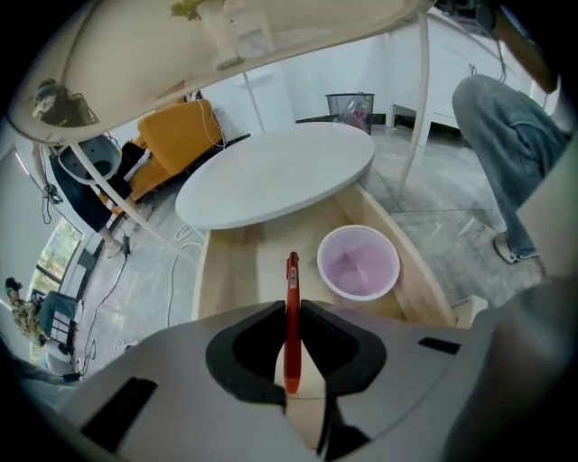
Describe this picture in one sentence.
A gripper holds a red pen over an open pale wooden box with a pink cup inside, in a room with a shiny grey floor and people nearby.

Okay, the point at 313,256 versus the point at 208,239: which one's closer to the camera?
the point at 208,239

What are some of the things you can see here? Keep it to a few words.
Red pen, cup, wooden box, round white top, orange chair, wastebasket

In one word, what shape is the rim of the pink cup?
Round

